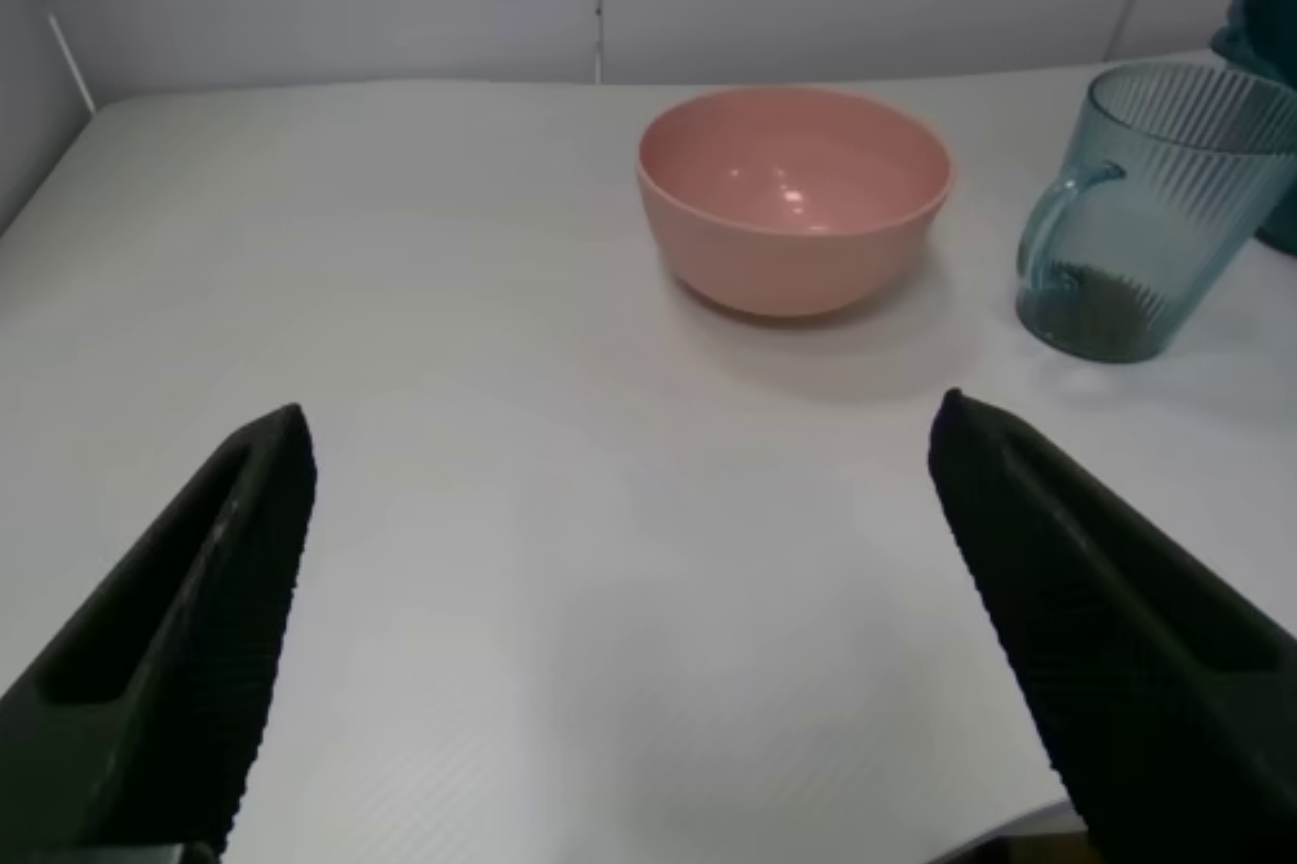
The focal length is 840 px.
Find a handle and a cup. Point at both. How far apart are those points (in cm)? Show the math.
Handle: at (1084, 176), depth ≈ 32.6 cm
Cup: at (1102, 272), depth ≈ 35.0 cm
Offset in the image plane ≈ 4.0 cm
Depth offset = 35.0 - 32.6 = 2.4 cm
Total distance = √(offset in the image plane² + depth offset²) = √(4.0² + 2.4²) = 4.7 cm
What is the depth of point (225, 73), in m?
0.629
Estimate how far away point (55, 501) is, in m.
0.345
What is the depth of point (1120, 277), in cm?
34.8
